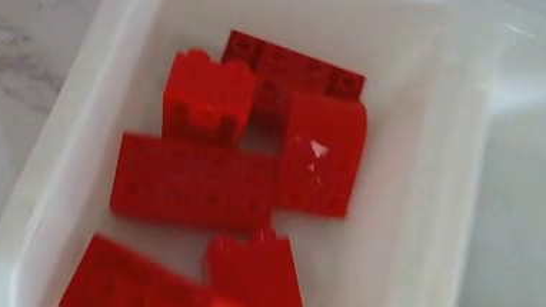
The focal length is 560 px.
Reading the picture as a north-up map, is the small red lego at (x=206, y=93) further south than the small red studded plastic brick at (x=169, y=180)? No
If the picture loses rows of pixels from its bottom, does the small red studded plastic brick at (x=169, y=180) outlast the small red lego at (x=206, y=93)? No
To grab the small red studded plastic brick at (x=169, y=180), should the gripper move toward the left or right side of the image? Left
